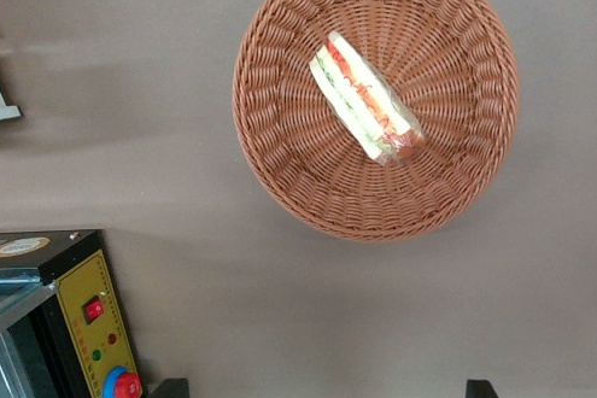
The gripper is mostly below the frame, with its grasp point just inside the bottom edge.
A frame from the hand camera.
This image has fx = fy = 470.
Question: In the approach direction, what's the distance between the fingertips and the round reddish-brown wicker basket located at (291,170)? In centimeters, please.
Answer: 39.2 cm

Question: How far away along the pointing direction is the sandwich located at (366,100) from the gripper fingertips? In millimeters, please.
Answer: 297 mm

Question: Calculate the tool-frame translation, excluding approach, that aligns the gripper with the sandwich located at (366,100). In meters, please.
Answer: 0.014 m to the right; 0.131 m up

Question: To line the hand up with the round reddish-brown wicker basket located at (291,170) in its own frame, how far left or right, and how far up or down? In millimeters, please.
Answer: 72 mm to the left; 65 mm up

